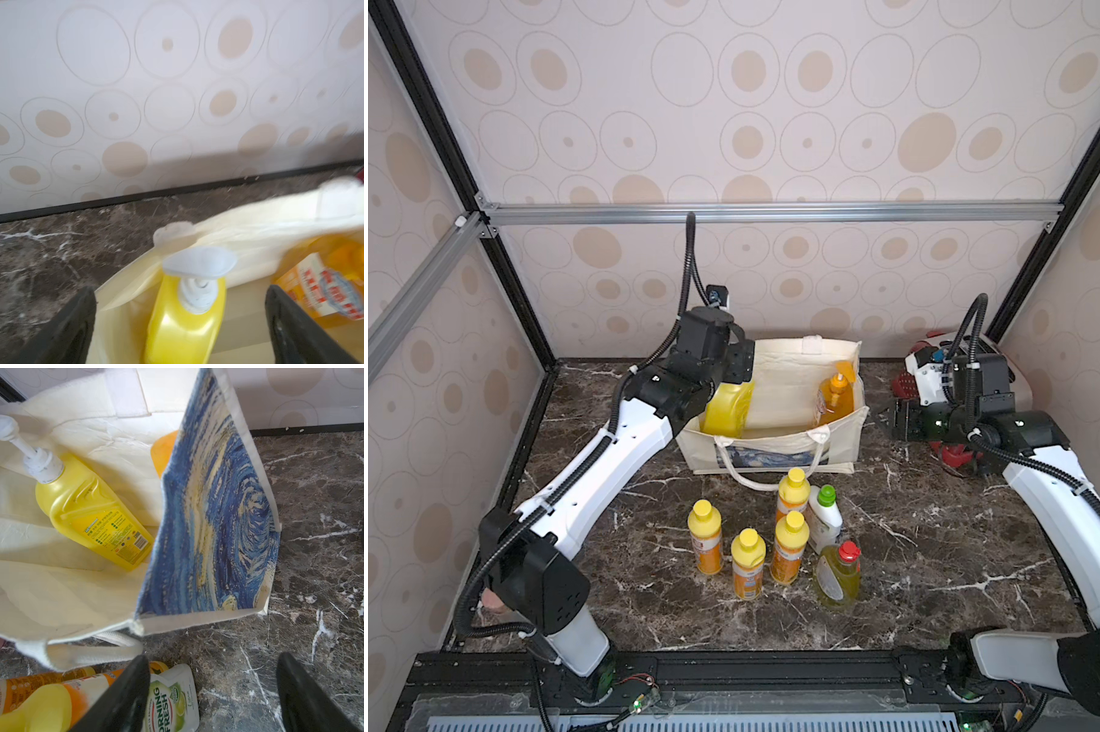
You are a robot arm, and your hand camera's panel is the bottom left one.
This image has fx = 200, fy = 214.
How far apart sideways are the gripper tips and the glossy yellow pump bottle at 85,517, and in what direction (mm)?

Best guess: 181 millimetres left.

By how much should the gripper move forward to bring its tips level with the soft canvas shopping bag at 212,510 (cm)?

Approx. 7 centimetres.

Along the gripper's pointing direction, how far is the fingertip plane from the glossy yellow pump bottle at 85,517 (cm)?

That'd be 21 centimetres.

